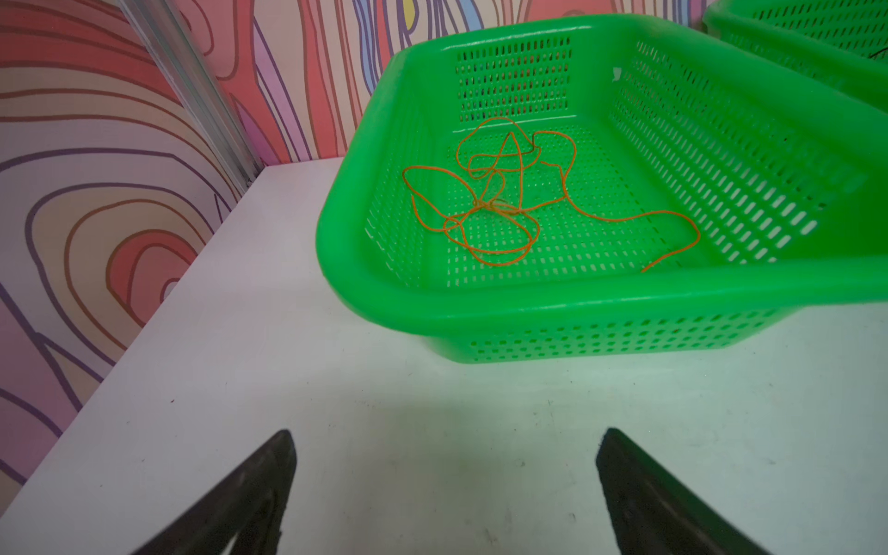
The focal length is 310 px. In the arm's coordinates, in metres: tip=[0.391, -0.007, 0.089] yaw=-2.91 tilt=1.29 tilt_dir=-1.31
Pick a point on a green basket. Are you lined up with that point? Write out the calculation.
Green basket: at (707, 133)
Where the gripper would land, going straight down: (462, 515)
Error right in the picture: about 0.192 m
Error up in the picture: about 0.189 m
Picture right, in the arm's axes = (cos(yaw), sin(yaw)) = (cos(-2.91), sin(-2.91)) = (-0.973, -0.230)
Picture up, in the arm's axes = (-sin(yaw), cos(yaw)) = (0.230, -0.973)
Move = error right * picture right + error up * picture up = 0.192 * (-0.973, -0.230) + 0.189 * (0.230, -0.973) = (-0.143, -0.228) m
Target = tip + move = (0.391, -0.007) + (-0.143, -0.228) = (0.248, -0.235) m
Length of the move = sqrt((-0.143)^2 + (-0.228)^2) = 0.269 m
Lined up (within 0.02 m)? 0.269 >= 0.02, so no
